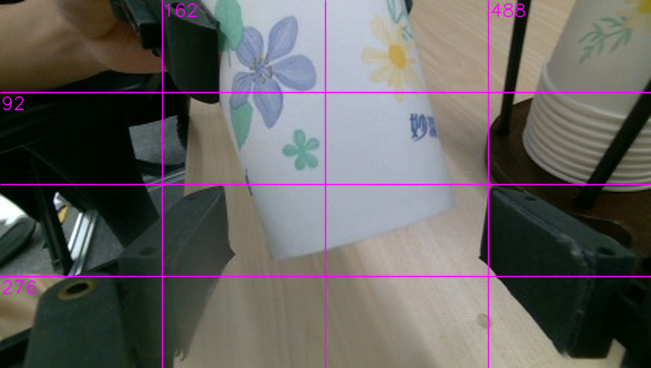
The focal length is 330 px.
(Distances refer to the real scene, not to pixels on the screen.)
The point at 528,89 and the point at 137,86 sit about 34 centimetres from each other.
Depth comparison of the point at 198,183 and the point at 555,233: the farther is the point at 198,183.
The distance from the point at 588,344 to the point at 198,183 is 25 centimetres.
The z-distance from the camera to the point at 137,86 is 32 centimetres.
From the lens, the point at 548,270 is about 7 centimetres away.
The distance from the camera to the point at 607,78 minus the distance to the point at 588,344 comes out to 7 centimetres.
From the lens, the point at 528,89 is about 25 centimetres away.
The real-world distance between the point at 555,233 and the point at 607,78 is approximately 11 centimetres.
